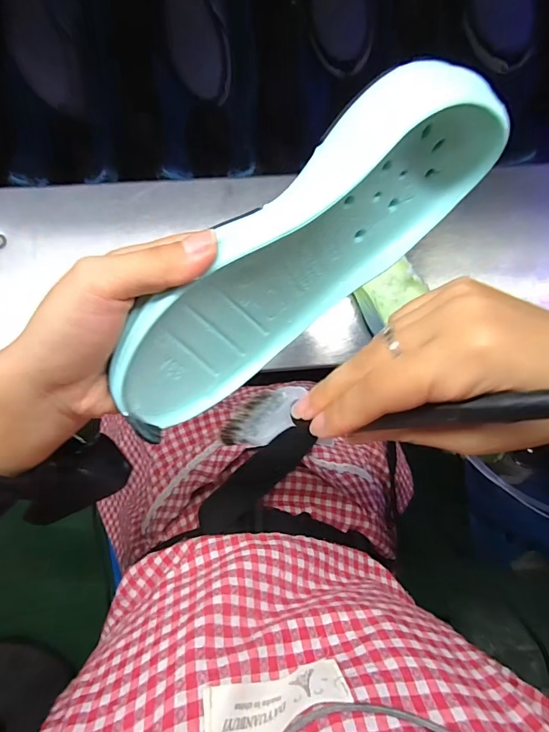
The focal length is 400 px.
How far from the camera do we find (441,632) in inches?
8.78

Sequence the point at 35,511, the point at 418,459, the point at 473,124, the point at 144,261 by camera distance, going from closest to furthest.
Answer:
1. the point at 144,261
2. the point at 473,124
3. the point at 35,511
4. the point at 418,459

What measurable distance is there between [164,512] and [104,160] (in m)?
0.452

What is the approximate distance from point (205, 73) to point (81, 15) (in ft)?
0.525

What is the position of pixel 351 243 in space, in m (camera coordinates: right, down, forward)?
(0.042, -0.066, 0.224)

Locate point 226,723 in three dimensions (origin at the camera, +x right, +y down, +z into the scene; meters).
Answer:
(-0.020, 0.149, 0.156)

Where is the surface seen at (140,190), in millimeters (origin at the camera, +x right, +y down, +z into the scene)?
(-160, -207, 487)

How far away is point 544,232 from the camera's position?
524 millimetres

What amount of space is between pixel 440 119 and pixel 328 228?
6.8 centimetres

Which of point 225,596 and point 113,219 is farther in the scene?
point 113,219

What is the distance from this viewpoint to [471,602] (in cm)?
105.4

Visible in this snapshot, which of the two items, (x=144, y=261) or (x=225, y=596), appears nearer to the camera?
(x=144, y=261)

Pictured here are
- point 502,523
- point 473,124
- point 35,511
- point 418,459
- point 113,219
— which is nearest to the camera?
point 473,124

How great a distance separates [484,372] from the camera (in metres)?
0.136

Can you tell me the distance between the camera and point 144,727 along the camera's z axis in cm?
15.6

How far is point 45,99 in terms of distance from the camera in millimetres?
527

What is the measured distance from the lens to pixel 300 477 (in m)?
0.359

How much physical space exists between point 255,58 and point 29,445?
575 mm

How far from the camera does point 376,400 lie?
0.153 metres

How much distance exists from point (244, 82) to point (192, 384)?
0.501 metres

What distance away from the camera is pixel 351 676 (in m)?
0.175

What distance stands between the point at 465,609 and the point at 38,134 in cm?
138.2

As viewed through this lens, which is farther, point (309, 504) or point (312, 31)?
point (312, 31)
